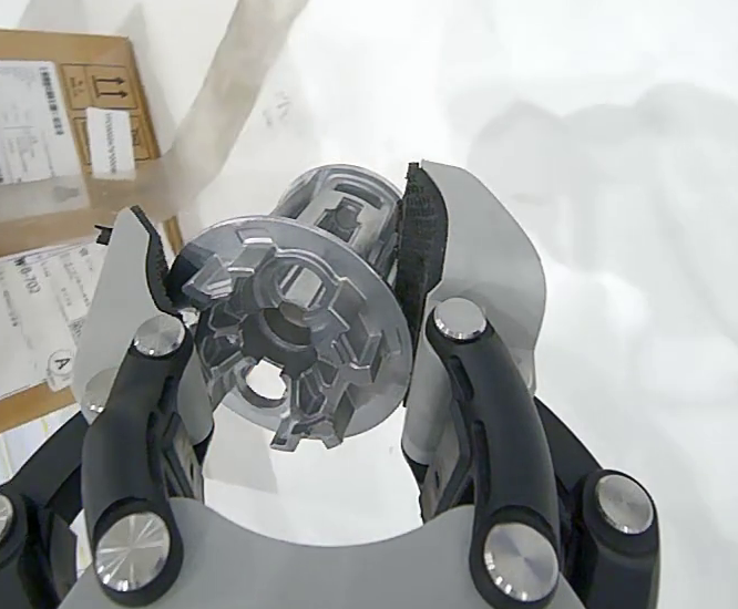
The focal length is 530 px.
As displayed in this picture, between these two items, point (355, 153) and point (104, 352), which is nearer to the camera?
point (104, 352)

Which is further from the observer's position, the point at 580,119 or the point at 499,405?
the point at 580,119

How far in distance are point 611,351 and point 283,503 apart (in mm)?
246

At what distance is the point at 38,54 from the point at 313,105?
0.196 metres

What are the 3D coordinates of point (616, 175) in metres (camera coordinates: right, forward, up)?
(0.082, 0.176, 0.042)

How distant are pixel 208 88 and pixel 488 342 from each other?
0.931ft

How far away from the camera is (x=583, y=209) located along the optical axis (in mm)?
187

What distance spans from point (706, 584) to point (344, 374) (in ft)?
0.554

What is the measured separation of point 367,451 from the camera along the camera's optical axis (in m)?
0.299

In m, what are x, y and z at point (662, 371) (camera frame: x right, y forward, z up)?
(0.097, 0.188, -0.023)

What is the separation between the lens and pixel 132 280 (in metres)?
0.102

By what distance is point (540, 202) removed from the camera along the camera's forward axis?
19.7 cm

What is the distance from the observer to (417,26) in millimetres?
205

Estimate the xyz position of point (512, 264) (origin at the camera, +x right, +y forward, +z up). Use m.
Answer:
(0.025, 0.099, 0.007)

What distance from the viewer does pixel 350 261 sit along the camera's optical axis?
4.18 inches

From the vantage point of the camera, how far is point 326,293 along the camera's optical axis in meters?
0.110

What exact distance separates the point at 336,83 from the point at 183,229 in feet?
0.576

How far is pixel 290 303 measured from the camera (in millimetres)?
112

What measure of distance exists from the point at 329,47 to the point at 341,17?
16 mm

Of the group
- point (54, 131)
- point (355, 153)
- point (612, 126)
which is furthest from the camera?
point (54, 131)

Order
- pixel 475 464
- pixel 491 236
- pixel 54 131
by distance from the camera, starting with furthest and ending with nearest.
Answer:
1. pixel 54 131
2. pixel 491 236
3. pixel 475 464

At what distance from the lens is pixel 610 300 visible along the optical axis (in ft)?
0.629
